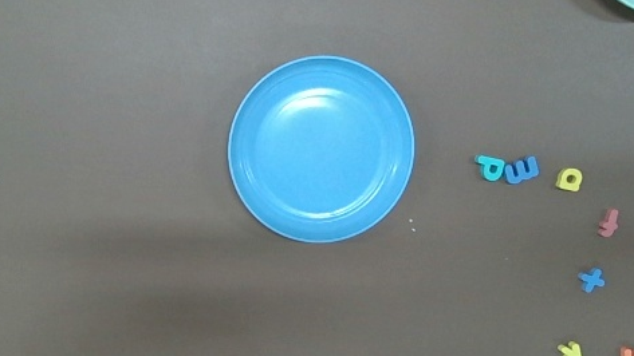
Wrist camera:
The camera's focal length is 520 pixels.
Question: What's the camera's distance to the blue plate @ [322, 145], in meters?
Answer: about 0.562 meters

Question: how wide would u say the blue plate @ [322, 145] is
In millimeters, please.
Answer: about 197 millimeters

